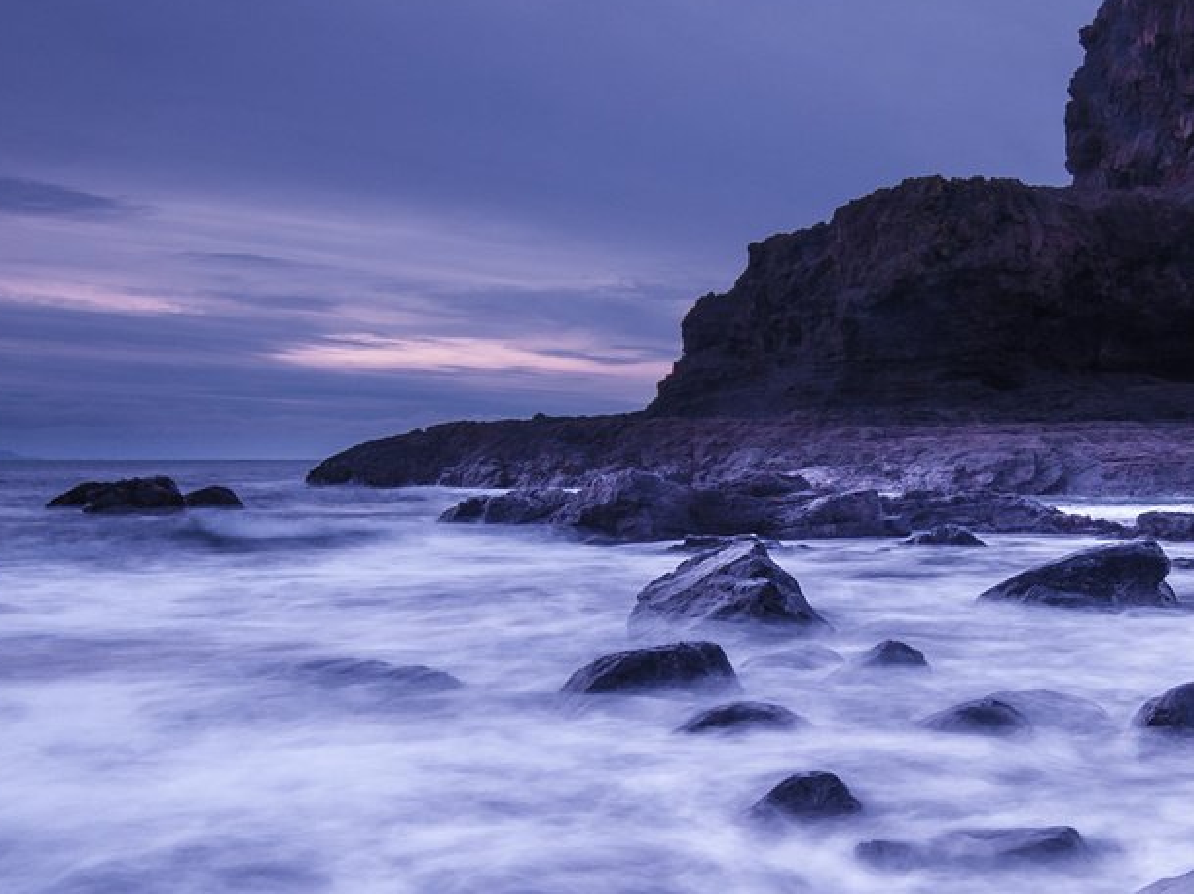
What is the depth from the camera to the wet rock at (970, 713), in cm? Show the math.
Edges: (926, 719), (1028, 722)
True size parallel to the image plane ≈ 34.2 cm
Apparent size = √((1028 - 926)² + (722 - 719)²) = 102 px
Focal length ≈ 1300 px
Distance from the camera = focal length × true size / apparent size = 1300 × 34.2 / 102 = 435.9 cm
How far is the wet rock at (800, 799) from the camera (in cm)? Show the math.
Edges: (751, 804), (862, 804)
True size parallel to the image plane ≈ 28.0 cm
Apparent size = 862 - 751 = 111 px
Distance from the camera = focal length × true size / apparent size = 1300 × 28.0 / 111 = 327.9 cm
